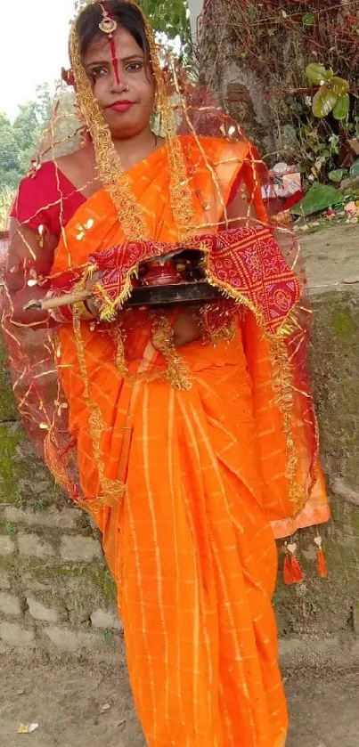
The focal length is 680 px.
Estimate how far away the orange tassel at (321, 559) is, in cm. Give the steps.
Edge pixels: (318, 535), (322, 578)
Actual span ≈ 14.5 cm
Apparent span = √((322 − 318)² + (578 − 535)²) = 43 px
Distance from the camera = focal length × actual span ÷ apparent span = 680 × 14.5 ÷ 43 = 229.3 cm
